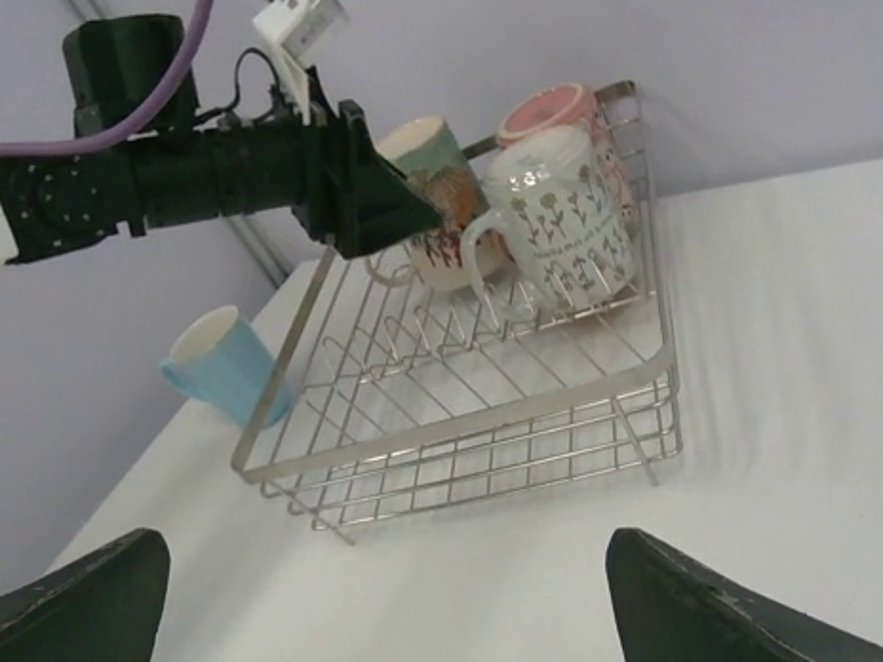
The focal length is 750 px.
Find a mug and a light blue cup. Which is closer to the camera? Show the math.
Mug: pixel (558, 215), depth ≈ 54.3 cm
Light blue cup: pixel (219, 362), depth ≈ 71.2 cm
Comparison: 54.3 < 71.2
Closer to the camera: mug
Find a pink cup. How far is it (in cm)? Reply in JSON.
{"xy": [566, 105], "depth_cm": 60.1}
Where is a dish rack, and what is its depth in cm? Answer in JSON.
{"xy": [434, 404], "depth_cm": 65.0}
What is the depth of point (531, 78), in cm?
69.0
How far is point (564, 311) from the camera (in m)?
0.599
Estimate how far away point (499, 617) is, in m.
0.463
